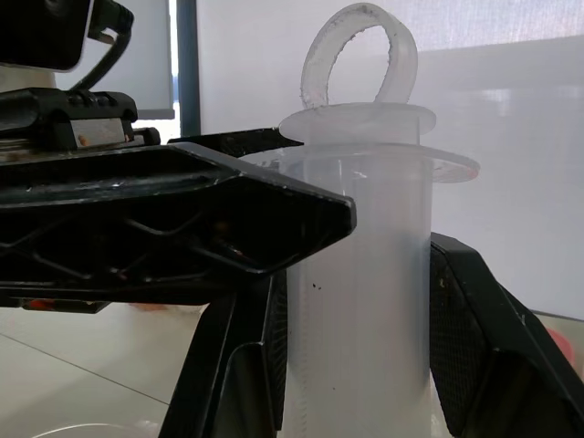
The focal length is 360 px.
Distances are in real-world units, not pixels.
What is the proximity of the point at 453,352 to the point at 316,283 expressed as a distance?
1.16 inches

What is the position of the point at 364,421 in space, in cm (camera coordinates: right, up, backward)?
(1.7, -4.6, -8.2)

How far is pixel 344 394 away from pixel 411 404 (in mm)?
15

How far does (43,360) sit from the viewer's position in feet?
1.291

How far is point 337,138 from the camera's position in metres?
0.078

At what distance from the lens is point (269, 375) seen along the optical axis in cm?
6.6

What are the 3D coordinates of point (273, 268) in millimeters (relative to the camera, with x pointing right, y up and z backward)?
(-3, -9, -64)

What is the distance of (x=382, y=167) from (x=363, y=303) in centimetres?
2.9

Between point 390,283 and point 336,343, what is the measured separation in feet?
0.059

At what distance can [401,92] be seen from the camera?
8.2 cm

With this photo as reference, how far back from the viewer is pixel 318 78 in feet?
0.271

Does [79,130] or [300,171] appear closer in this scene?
[300,171]

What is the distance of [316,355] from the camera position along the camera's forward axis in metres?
0.083

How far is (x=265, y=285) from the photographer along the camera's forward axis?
7.3 centimetres

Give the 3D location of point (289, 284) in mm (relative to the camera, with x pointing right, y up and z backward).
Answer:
(0, -15, -83)

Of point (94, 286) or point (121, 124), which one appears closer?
point (94, 286)

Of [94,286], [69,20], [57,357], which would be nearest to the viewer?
[94,286]

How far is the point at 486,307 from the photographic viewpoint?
6.2 cm

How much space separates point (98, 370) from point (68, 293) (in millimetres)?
378

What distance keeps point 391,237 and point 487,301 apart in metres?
0.021

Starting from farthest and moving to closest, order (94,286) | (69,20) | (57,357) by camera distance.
(57,357)
(69,20)
(94,286)

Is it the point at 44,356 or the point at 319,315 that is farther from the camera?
the point at 44,356

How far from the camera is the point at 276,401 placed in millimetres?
73
